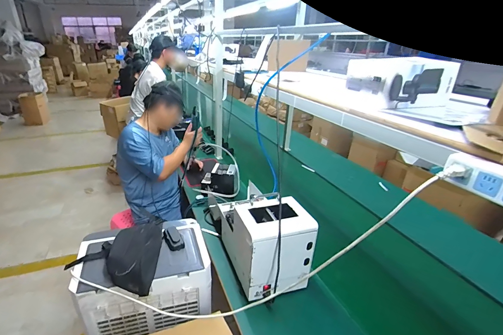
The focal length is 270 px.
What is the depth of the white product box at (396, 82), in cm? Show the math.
Edge pixels: (345, 82), (455, 82)
True span ≈ 31.9 cm
Apparent span = 455 − 345 = 110 px
Depth = focal length × true span / apparent span = 270 × 31.9 / 110 = 78.3 cm
